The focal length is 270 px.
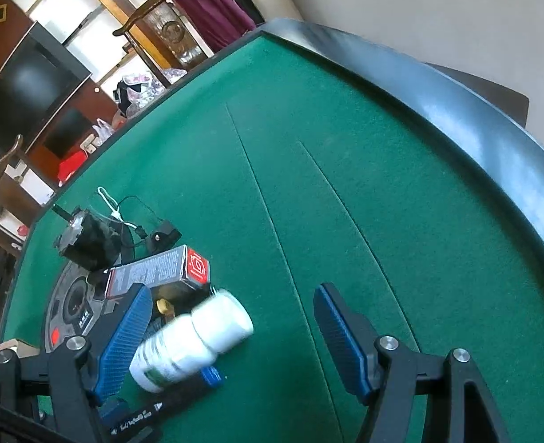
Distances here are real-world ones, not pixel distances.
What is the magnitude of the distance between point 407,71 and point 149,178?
32.3 centimetres

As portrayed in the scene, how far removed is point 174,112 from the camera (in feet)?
1.366

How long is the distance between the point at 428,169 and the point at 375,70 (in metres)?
0.127

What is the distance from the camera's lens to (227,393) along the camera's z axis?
0.137 meters

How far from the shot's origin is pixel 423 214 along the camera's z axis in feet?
0.470

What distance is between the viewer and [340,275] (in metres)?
0.150

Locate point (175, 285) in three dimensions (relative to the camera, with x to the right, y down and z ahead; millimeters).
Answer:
(-64, 43, 171)

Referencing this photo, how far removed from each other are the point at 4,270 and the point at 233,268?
6.285ft

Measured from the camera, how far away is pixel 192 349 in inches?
5.16

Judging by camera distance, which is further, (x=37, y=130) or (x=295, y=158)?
(x=37, y=130)

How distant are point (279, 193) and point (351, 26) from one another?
145.8 centimetres

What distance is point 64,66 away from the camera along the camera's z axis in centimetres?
129.1

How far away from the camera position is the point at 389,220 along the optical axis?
0.153 m

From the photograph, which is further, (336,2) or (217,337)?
(336,2)

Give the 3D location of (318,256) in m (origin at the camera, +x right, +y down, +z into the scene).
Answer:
(0.028, 0.021, 0.163)

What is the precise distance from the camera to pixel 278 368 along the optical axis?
0.135 meters

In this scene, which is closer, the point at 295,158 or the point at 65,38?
the point at 295,158

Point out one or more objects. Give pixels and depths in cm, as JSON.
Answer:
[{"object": "green tabletop", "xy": [400, 202], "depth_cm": 15.5}]
